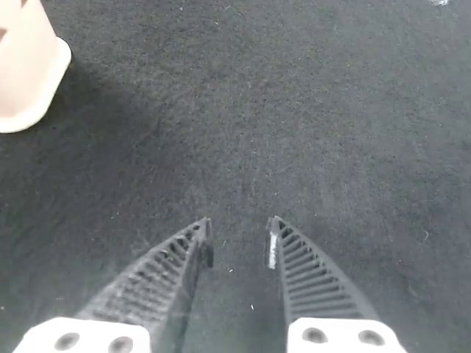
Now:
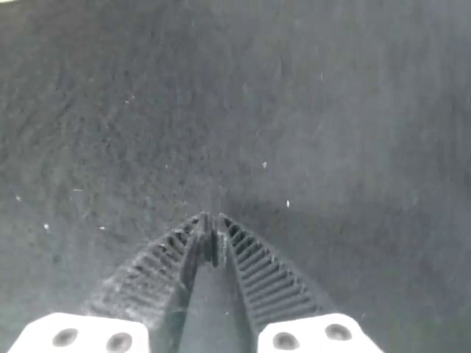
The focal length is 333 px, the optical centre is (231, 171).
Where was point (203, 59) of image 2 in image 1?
[178, 181]
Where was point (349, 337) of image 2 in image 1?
on the gripper
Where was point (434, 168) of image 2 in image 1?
[374, 271]
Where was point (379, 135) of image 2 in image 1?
[325, 243]
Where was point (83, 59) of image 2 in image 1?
[77, 181]
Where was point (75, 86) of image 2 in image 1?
[67, 204]
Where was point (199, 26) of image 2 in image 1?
[176, 155]
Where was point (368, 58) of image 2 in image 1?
[311, 180]
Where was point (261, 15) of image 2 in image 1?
[225, 147]
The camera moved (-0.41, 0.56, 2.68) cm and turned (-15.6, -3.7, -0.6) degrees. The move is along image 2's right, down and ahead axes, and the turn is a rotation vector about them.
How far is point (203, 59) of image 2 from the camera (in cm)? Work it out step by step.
In image 1: (178, 181)
Lens distortion: small
Without the rotation = (178, 181) rotated by (15.6, 3.7, 0.6) degrees = (199, 89)
Parallax in y = 89 - 59 = 30 px
Pixels from centre = 89 - 171 = -82 px
Depth = (focal length * move down - pixels from centre * move ahead) / parallax = (333 * 0.56 - (-82) * 2.68) / 30 = (186.48 - (-219.76)) / 30 = 406.24 / 30 = 13.5 cm
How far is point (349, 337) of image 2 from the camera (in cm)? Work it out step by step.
In image 1: it moves with the camera, so can't triangulate
Depth by eye: about 7.6 cm
